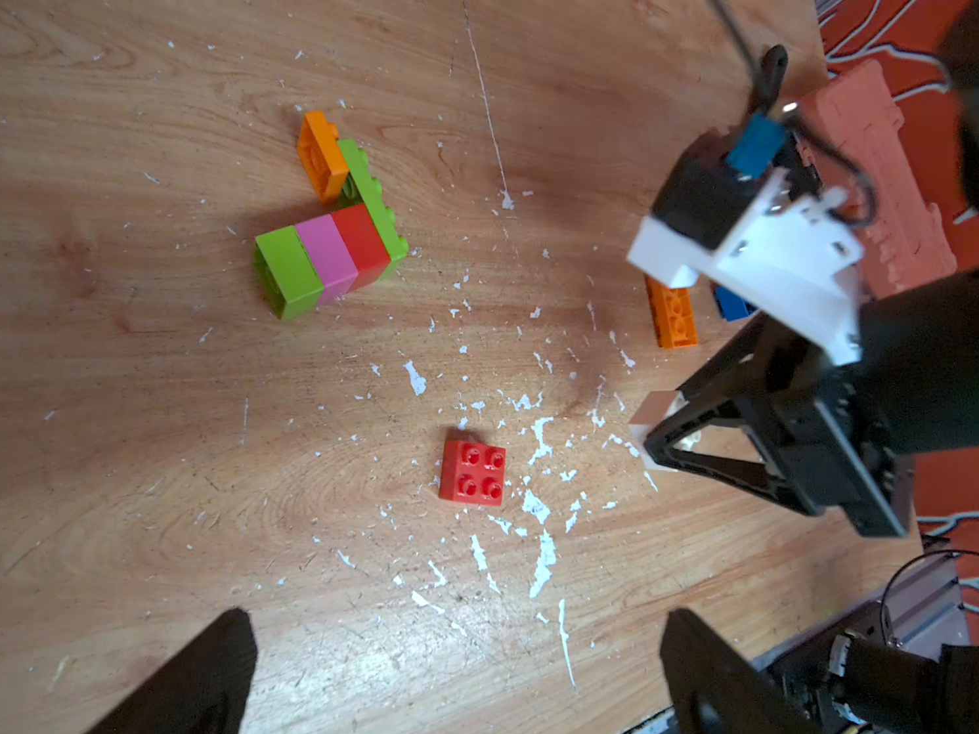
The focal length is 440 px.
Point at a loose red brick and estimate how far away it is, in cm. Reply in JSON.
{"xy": [471, 472], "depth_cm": 24.9}
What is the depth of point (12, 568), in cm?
17.4
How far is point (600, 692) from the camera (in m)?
0.290
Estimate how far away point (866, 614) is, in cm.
43.6
